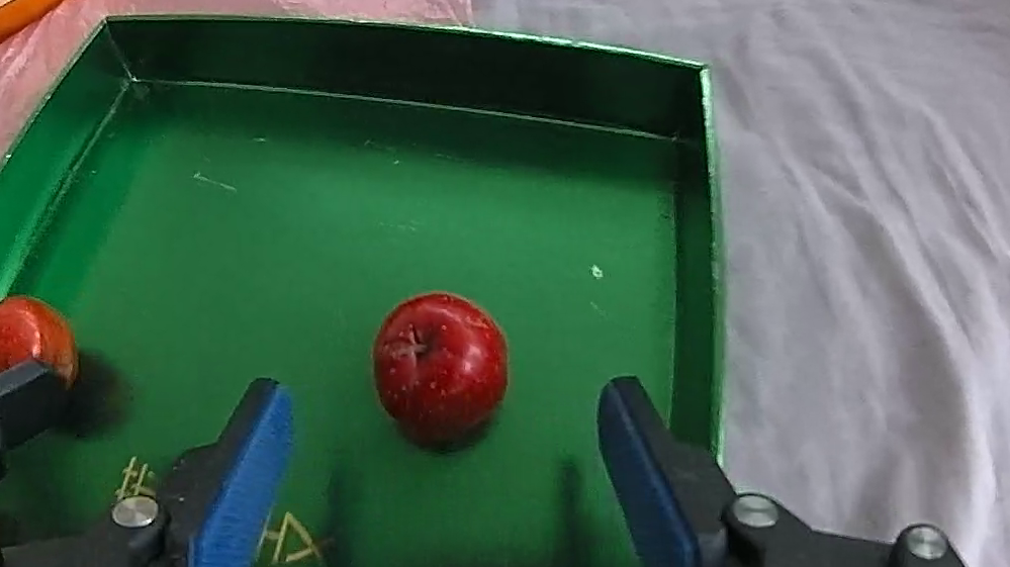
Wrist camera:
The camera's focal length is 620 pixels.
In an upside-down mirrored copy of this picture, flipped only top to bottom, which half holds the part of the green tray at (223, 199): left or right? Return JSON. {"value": "left"}
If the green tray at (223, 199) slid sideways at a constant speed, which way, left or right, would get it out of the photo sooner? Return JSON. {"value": "left"}
